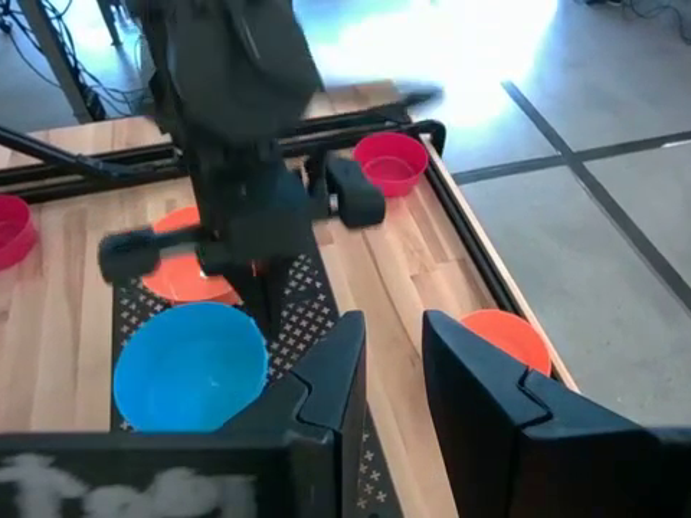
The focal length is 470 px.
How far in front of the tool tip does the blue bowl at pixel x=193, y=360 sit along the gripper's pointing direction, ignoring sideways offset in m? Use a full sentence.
Only counting the approach direction, the blue bowl is forward of the fingertip plane by 0.262 m.
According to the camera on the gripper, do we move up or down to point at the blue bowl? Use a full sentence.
In the wrist camera image, pointing straight at the blue bowl requires the gripper to move down.
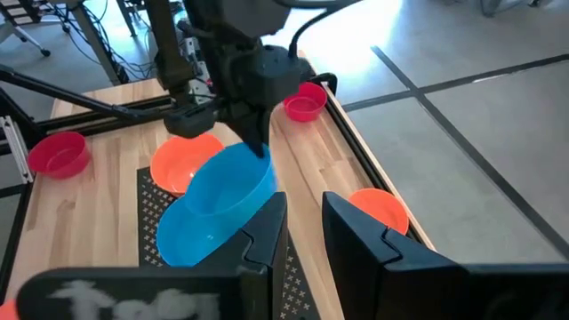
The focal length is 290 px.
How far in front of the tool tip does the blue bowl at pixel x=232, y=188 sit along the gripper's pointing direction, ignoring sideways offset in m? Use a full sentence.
Only counting the approach direction, the blue bowl is forward of the fingertip plane by 0.265 m.
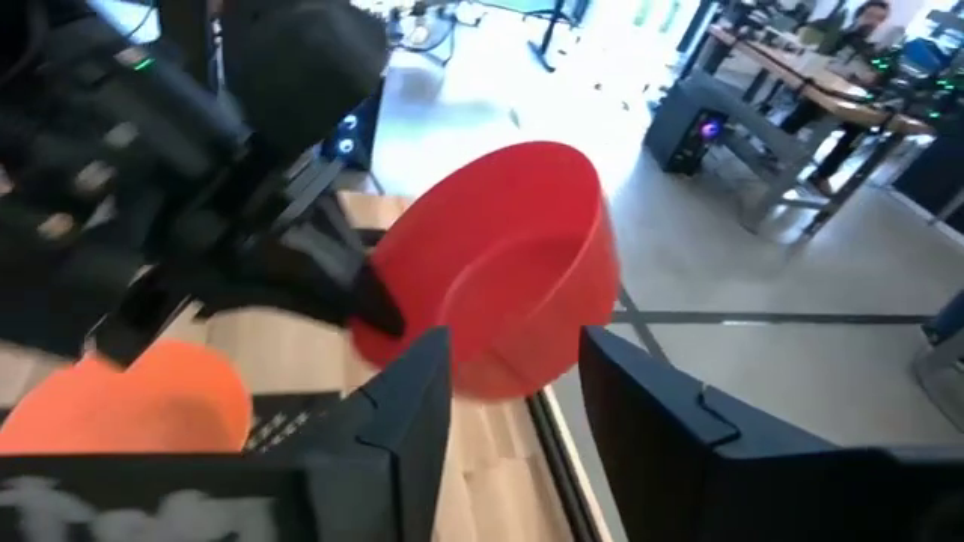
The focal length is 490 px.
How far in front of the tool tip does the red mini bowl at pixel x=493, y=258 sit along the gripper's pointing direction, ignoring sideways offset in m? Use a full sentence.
Only counting the approach direction, the red mini bowl at pixel x=493, y=258 is forward of the fingertip plane by 0.130 m.
